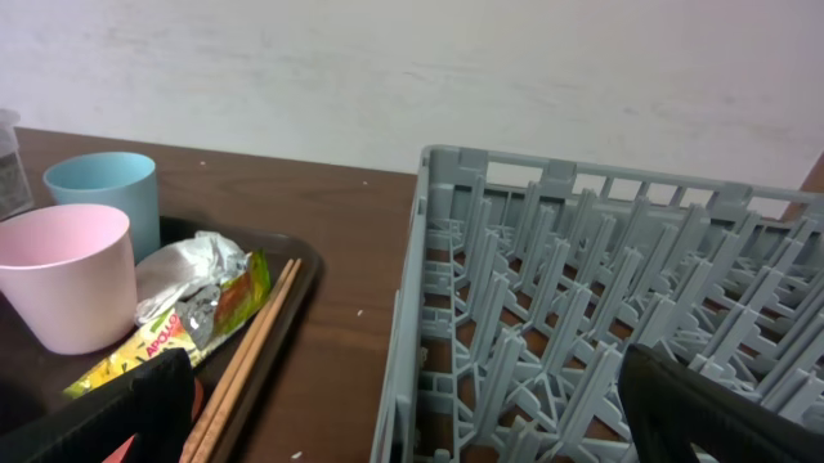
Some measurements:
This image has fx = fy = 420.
approach-axis distance from the fingertips to the pink cup - 12.8 centimetres
the pink cup left/right of gripper - left
